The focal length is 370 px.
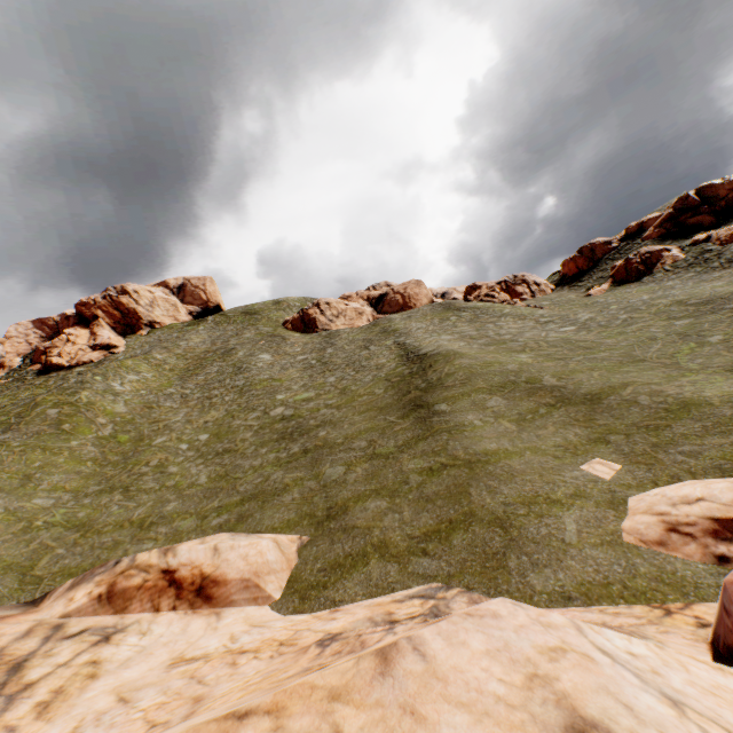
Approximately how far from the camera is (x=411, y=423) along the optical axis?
62.4 feet

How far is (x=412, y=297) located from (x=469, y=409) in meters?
40.5

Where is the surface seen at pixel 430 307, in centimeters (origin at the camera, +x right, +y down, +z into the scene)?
(907, -841, 5228)

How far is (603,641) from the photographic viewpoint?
3.39 metres

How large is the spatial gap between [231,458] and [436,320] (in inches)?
1136

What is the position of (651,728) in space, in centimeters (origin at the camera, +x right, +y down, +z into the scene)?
(177, 225, 227)

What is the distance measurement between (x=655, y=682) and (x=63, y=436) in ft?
115

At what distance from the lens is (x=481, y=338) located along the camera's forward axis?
3175 cm

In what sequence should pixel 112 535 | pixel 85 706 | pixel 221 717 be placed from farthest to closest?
pixel 112 535 → pixel 85 706 → pixel 221 717

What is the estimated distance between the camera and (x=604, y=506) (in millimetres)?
10094

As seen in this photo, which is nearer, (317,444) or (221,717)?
(221,717)

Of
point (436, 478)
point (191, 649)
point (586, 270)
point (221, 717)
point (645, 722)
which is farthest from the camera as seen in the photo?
point (586, 270)

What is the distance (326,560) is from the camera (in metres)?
11.6

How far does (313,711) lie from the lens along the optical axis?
2.49 m

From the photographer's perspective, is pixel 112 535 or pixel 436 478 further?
pixel 112 535

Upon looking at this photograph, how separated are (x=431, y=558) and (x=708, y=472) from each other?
8213mm

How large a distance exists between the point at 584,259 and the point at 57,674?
6440cm

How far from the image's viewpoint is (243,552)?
11.2 meters

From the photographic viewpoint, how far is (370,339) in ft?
140

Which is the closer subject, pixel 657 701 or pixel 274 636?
pixel 657 701

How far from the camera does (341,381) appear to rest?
104 feet

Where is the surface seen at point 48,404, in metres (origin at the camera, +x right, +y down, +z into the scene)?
(-27.33, 3.30, 31.52)

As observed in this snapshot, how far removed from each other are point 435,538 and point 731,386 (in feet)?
43.0
